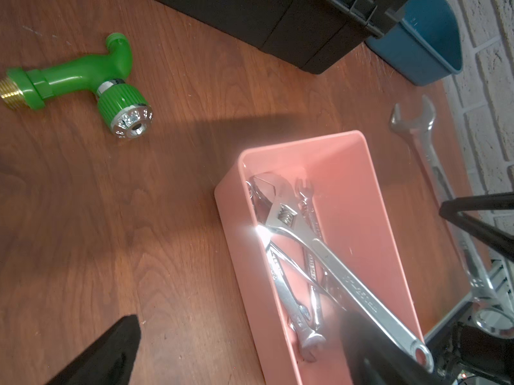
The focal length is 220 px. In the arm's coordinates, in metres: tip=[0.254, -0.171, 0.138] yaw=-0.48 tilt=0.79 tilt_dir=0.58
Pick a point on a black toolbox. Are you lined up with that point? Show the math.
Black toolbox: at (305, 31)
Going straight down, the gripper lands at: (184, 276)
Error right in the picture ≈ 0.116 m
Error up in the picture ≈ 0.258 m
Picture right, in the arm's axes = (cos(yaw), sin(yaw)) = (cos(-0.48), sin(-0.48)) = (0.887, -0.462)
Picture up, in the arm's axes = (-sin(yaw), cos(yaw)) = (0.462, 0.887)
Move = error right × picture right + error up × picture up = 0.116 × (0.887, -0.462) + 0.258 × (0.462, 0.887) = (0.222, 0.175) m
New position = tip + move = (0.254, -0.171) + (0.222, 0.175) = (0.476, 0.004) m
Distance to move = √(0.222² + 0.175²) = 0.283 m
Lined up (within 0.02 m)? 0.283 ≥ 0.02, so no
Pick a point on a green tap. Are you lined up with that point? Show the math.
Green tap: at (95, 72)
Going straight down, the gripper lands at: (184, 276)
Error right in the picture ≈ -0.084 m
Error up in the picture ≈ 0.158 m
Picture right, in the arm's axes = (cos(yaw), sin(yaw)) = (cos(-0.48), sin(-0.48)) = (0.887, -0.462)
Picture up, in the arm's axes = (-sin(yaw), cos(yaw)) = (0.462, 0.887)
Move = error right × picture right + error up × picture up = -0.084 × (0.887, -0.462) + 0.158 × (0.462, 0.887) = (-0.002, 0.179) m
New position = tip + move = (0.254, -0.171) + (-0.002, 0.179) = (0.252, 0.008) m
Distance to move = √((-0.002)² + 0.179²) = 0.179 m
Lined up (within 0.02 m)? 0.179 ≥ 0.02, so no
